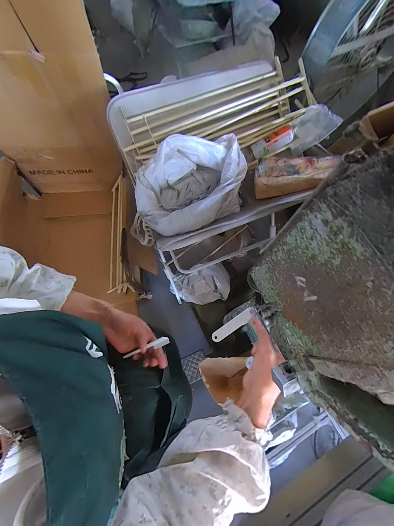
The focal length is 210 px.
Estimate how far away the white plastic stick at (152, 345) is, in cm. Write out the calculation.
Edges: (123, 359), (168, 337)
Actual size ≈ 9.7 cm
Size in pixels = √((168 - 123)² + (359 - 337)²) = 50 px
Depth = focal length · actual size / size in pixels = 210 · 9.7 / 50 = 40.7 cm
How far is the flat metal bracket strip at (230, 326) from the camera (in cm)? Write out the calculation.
Edges: (212, 340), (255, 310)
Actual size ≈ 9.0 cm
Size in pixels = √((255 - 212)² + (340 - 310)²) = 52 px
Depth = focal length · actual size / size in pixels = 210 · 9.0 / 52 = 36.3 cm
